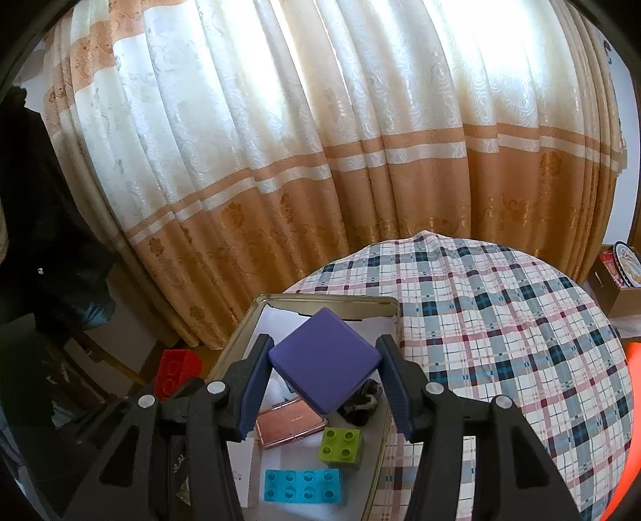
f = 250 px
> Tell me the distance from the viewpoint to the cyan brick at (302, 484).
Its depth is about 14.1 centimeters.
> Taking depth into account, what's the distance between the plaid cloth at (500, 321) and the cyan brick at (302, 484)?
About 28.9 centimeters apart.
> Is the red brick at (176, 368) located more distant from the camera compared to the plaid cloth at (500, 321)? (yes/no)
no
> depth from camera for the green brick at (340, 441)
Around 17.1 centimeters.
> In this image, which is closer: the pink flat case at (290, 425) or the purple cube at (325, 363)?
The purple cube, it seems.
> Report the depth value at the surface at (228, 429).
6.1 centimeters from the camera.
